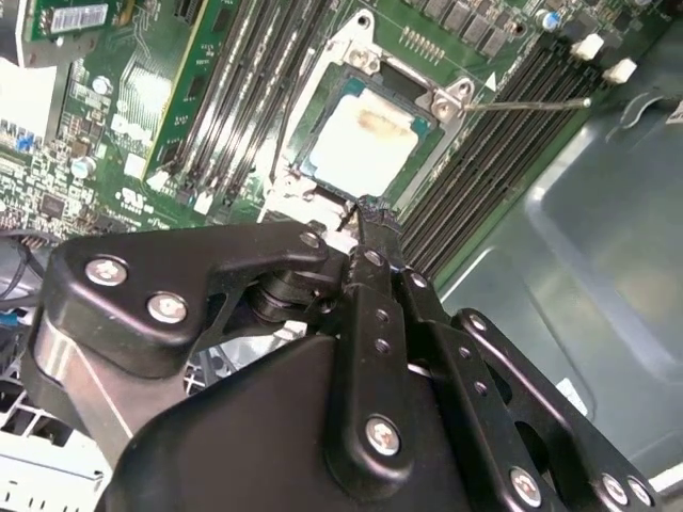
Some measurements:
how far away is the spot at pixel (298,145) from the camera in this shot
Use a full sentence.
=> From the lens, the spot at pixel (298,145) is about 21.1 cm away.
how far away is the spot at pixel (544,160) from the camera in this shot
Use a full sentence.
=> From the lens, the spot at pixel (544,160) is about 21.8 cm away.
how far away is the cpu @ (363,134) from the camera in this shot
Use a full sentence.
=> From the lens, the cpu @ (363,134) is about 20.3 cm away.
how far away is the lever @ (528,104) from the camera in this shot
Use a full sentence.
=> From the lens, the lever @ (528,104) is about 19.0 cm away.
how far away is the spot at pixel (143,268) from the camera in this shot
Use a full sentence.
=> From the lens, the spot at pixel (143,268) is about 7.4 cm away.
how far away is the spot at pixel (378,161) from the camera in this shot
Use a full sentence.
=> From the lens, the spot at pixel (378,161) is about 21.0 cm away.
